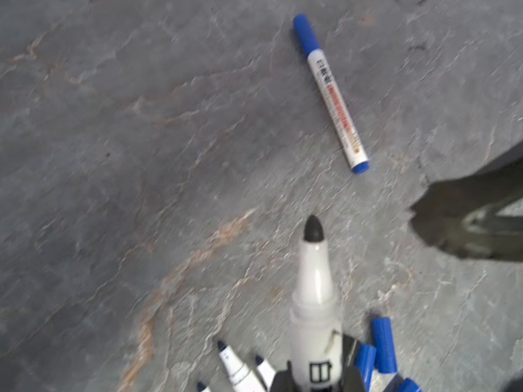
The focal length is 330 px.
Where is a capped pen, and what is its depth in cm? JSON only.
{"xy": [333, 95], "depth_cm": 26.6}
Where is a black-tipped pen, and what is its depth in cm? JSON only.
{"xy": [314, 317], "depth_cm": 7.8}
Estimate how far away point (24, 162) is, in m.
0.190
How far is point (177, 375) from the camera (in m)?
0.190
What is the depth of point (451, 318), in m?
0.265
